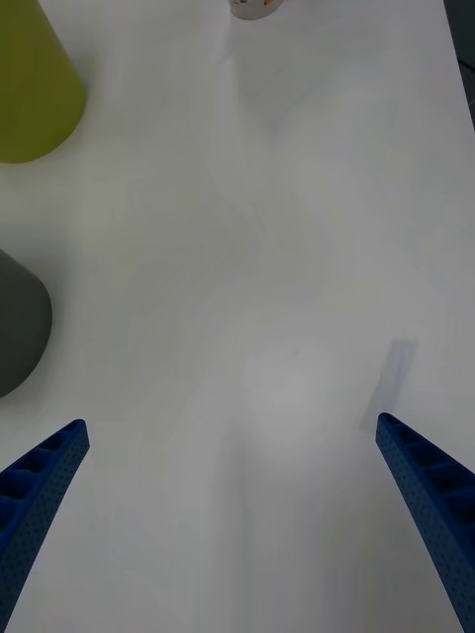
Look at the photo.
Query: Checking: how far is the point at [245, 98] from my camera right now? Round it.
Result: About 45 centimetres
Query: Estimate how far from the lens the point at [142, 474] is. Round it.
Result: About 35 centimetres
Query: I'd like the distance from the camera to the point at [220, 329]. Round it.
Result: About 38 centimetres
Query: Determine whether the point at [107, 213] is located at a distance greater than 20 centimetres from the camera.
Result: Yep
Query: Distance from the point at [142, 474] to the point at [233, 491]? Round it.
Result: About 8 centimetres
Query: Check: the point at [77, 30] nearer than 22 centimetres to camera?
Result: Nope
